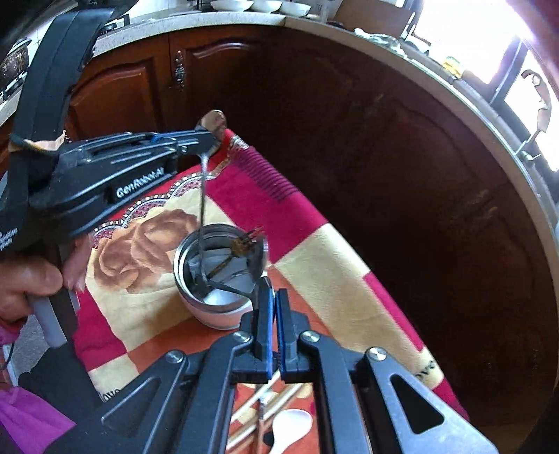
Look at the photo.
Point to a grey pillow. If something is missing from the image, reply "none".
none
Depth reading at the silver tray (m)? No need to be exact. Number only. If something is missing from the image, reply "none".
none
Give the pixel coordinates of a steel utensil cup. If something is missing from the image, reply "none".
(210,314)
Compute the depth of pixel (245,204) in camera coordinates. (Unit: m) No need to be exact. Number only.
0.34
